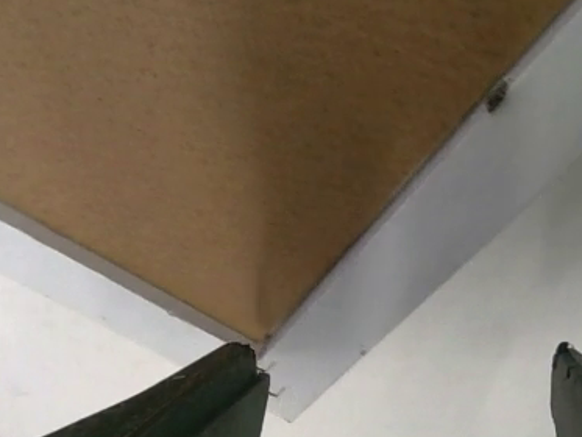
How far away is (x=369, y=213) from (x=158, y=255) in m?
0.057

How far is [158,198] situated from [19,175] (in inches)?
1.30

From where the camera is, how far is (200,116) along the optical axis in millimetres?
147

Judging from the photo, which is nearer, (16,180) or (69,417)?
(16,180)

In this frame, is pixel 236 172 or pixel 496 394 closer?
pixel 236 172

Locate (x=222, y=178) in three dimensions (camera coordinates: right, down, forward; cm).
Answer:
(-1.4, -0.8, 15.7)

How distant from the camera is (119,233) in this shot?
0.177 m

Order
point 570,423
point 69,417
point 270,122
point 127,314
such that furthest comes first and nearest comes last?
point 69,417
point 127,314
point 270,122
point 570,423

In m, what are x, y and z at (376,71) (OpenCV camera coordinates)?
(0.017, -0.028, 0.132)

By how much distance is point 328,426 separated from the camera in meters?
0.215

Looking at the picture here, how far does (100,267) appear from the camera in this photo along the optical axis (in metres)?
0.187

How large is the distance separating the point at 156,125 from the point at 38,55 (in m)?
0.025

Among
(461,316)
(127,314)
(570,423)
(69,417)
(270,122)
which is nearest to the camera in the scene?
(570,423)

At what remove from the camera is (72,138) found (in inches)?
6.31

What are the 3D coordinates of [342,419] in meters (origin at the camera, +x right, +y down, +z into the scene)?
(0.016, 0.063, 0.210)

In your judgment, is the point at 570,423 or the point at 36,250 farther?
the point at 36,250

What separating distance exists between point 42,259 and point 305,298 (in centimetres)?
6.9

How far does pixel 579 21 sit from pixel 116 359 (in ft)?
0.551

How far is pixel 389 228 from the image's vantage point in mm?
157

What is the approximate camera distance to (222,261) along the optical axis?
17.4 centimetres

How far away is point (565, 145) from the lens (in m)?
0.134

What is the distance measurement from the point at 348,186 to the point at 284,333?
0.054 m

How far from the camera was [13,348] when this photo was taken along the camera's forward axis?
0.764 ft
